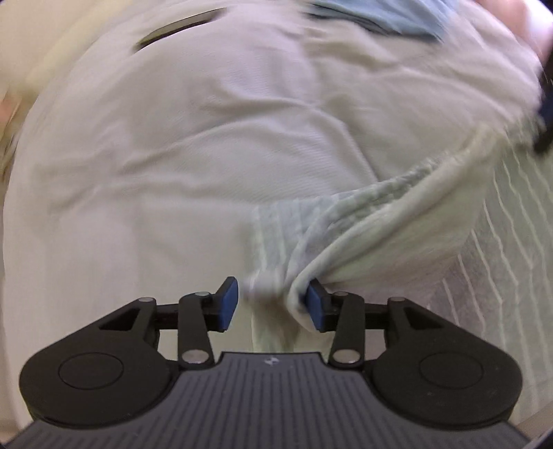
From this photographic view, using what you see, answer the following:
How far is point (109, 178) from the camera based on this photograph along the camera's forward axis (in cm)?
32.4

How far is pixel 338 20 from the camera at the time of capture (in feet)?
0.96

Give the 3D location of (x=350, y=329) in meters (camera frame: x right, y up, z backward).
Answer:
(0.025, -0.033, -0.078)

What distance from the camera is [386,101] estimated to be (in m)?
0.22

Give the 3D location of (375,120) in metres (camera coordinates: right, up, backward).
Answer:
(0.097, 0.106, -0.222)

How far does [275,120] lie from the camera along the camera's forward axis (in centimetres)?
26.0

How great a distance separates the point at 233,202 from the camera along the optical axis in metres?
0.24

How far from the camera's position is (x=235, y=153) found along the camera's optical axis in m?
0.26

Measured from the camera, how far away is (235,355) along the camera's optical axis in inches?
2.44

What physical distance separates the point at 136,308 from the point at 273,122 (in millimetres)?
231

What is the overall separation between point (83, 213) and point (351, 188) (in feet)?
1.28

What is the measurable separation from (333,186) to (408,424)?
0.20m

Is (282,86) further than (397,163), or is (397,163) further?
(282,86)

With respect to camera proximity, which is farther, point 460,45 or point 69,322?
point 69,322

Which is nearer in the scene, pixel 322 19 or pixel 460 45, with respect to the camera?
pixel 460 45

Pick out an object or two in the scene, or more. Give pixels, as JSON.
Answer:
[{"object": "garment", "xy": [345, 221]}]

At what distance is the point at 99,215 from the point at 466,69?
0.53 meters

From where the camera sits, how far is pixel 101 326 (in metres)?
0.07
